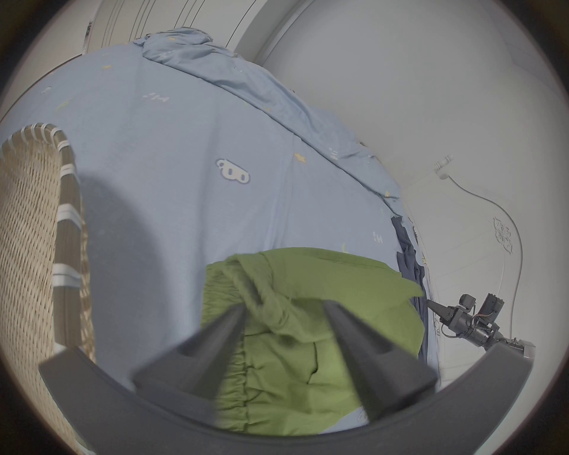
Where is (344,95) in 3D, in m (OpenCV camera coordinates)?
(0.508, -1.118, 0.994)

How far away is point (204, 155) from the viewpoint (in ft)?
0.596

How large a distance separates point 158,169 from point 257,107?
335 mm

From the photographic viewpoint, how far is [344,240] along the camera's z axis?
0.284 metres

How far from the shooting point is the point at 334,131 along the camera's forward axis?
466mm

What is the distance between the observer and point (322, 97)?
1.053 m

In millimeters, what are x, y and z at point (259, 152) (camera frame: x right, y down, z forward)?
(-45, -133, 253)

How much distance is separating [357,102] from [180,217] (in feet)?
5.160

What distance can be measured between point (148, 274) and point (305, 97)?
153.8 cm

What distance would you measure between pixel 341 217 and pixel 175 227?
299 mm

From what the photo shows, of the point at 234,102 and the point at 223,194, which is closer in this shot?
the point at 223,194

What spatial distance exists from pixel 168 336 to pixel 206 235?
0.096m

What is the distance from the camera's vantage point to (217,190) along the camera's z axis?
0.171 metres

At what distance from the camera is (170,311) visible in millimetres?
95

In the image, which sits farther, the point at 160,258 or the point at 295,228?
the point at 295,228

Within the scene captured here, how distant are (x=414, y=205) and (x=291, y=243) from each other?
4.069 feet

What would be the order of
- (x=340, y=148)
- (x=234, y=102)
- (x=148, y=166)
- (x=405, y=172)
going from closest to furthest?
(x=148, y=166) < (x=234, y=102) < (x=340, y=148) < (x=405, y=172)

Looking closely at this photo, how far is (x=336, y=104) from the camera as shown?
107.8cm

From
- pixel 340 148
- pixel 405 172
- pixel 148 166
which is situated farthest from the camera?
pixel 405 172

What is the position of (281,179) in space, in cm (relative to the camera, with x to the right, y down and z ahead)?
(-0.4, -8.2, 25.4)

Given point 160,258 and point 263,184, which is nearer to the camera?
point 160,258

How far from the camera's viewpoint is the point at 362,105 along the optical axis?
3.385 ft

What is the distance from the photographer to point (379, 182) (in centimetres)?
58.7
